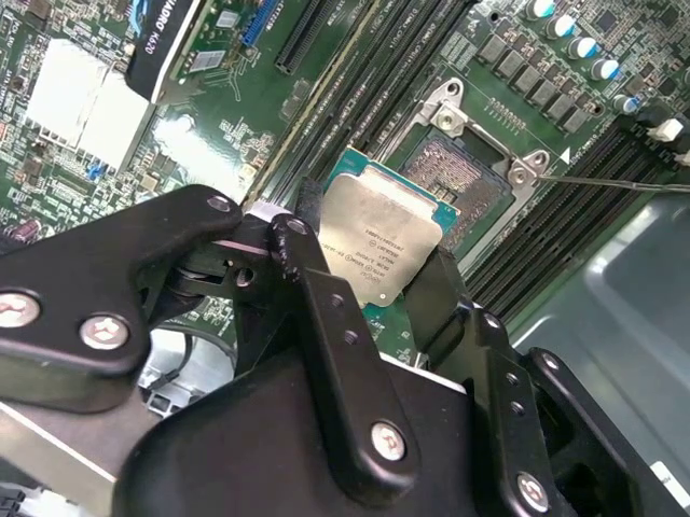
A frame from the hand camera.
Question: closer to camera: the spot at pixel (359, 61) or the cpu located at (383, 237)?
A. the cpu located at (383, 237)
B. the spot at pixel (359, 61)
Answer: A

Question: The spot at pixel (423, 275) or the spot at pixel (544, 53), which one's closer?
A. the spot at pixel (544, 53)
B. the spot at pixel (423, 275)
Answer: B

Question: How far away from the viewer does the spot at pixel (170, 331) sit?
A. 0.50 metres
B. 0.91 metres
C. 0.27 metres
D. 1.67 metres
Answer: C

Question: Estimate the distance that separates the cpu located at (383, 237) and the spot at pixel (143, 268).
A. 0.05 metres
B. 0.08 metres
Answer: B

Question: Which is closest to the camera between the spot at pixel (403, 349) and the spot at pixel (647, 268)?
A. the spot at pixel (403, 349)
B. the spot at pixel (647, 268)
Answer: B

